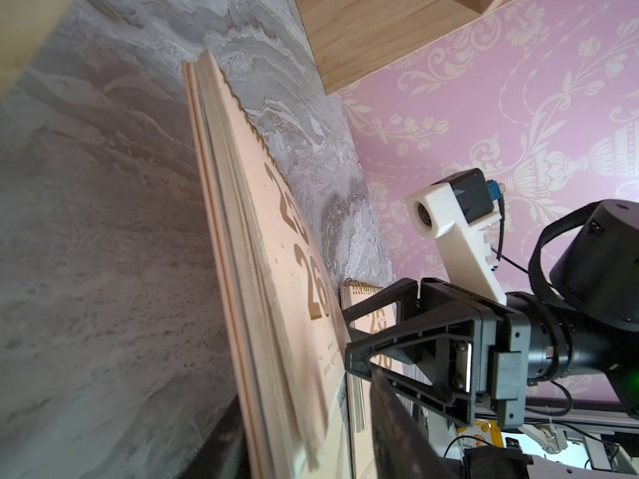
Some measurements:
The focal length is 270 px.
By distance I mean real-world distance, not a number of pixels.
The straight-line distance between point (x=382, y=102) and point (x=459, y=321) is 17.7 inches.
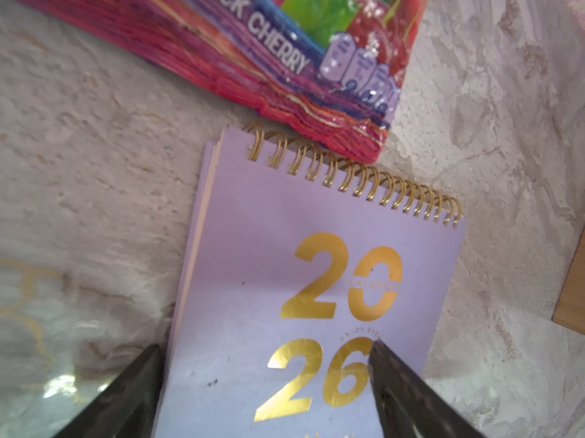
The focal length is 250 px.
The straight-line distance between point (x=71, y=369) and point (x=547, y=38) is 12.6 inches.
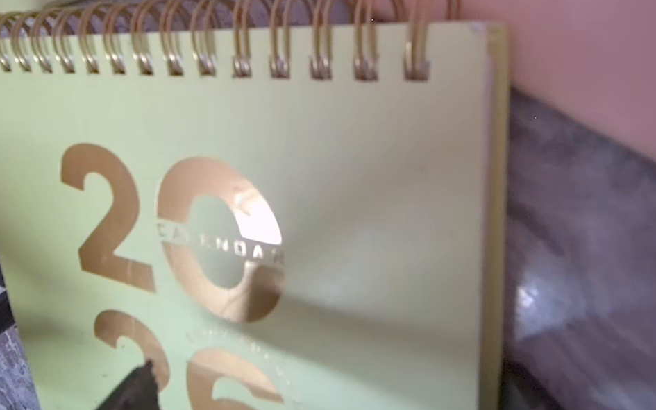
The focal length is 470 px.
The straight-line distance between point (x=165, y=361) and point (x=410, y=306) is 2.9 inches.
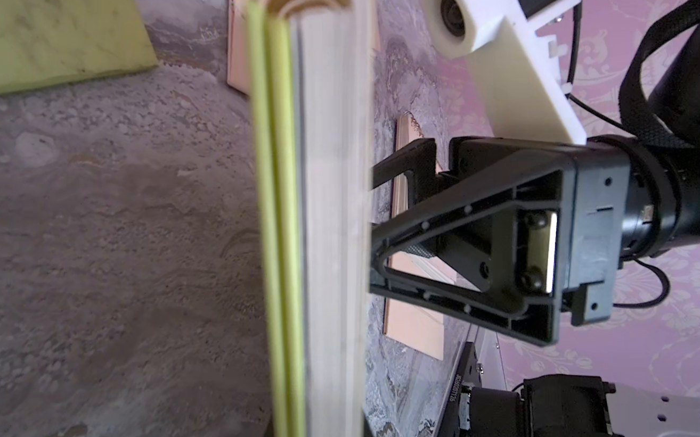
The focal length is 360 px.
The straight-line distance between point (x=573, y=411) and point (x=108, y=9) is 18.2 inches.
